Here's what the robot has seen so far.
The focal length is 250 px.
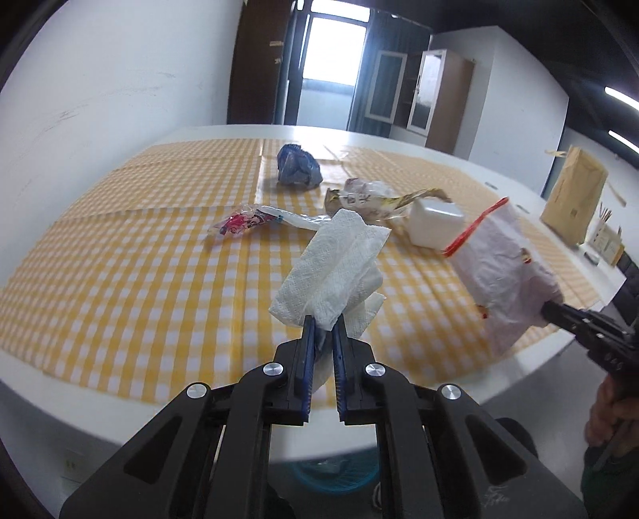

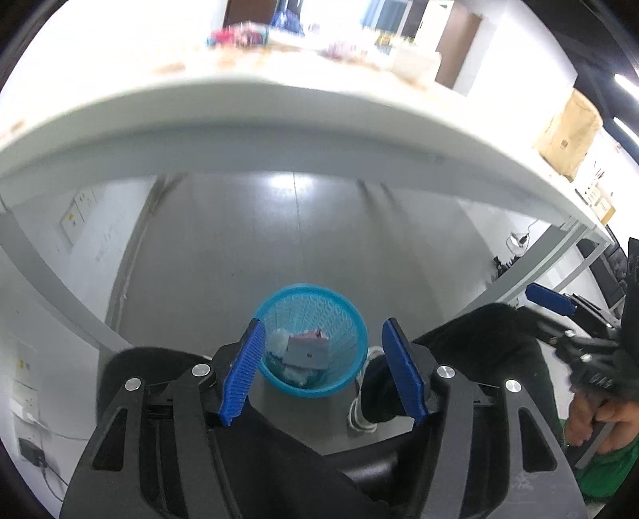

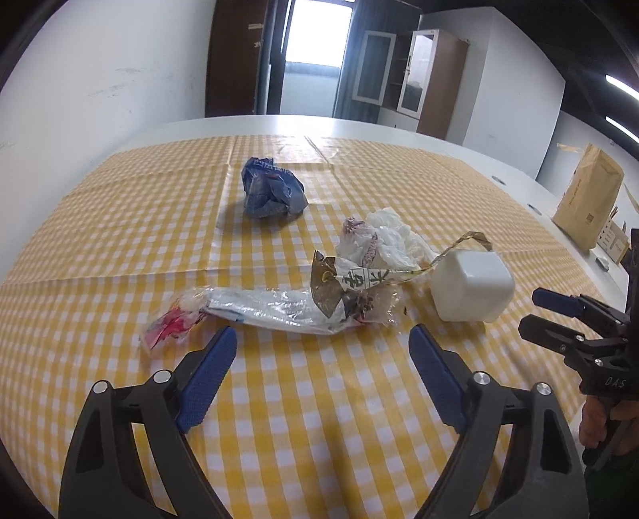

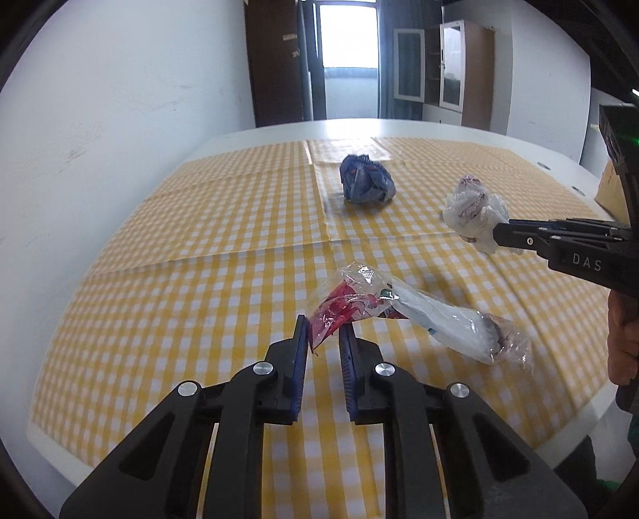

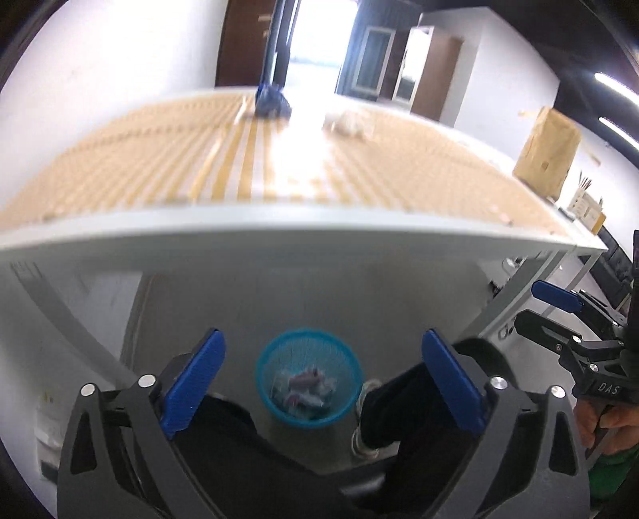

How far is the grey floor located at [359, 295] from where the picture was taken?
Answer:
1.115 m
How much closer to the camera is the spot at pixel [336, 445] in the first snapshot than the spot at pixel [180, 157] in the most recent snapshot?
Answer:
0.111 m
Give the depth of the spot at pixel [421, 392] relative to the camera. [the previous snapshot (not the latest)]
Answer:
0.065 m
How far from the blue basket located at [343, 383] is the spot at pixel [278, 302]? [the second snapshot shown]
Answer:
0.246 m
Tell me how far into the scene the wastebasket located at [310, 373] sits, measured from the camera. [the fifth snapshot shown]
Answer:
0.716 m
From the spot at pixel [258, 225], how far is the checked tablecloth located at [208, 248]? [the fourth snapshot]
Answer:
0.075 m
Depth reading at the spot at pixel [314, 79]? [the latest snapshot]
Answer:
2.909 m
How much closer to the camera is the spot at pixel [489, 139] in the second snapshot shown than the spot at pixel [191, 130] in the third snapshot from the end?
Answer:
0.485 m
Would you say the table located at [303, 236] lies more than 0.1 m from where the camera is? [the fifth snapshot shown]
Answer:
yep
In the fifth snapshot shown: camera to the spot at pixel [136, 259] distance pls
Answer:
0.149 m
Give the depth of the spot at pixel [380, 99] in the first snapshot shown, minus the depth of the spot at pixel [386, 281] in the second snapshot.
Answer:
1.740 m
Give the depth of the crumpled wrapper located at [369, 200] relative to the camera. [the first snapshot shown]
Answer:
0.276 m
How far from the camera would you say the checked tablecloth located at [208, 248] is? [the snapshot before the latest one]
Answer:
0.290 m
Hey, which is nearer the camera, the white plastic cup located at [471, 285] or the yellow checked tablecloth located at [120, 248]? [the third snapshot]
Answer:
the white plastic cup
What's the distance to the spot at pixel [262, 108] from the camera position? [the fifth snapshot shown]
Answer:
0.393 m
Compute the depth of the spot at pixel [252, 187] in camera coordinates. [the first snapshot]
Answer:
0.378 m
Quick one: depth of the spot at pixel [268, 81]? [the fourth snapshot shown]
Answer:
1.746 m
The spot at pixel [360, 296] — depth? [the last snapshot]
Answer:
1.115 m
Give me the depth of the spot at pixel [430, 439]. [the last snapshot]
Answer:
0.260 m
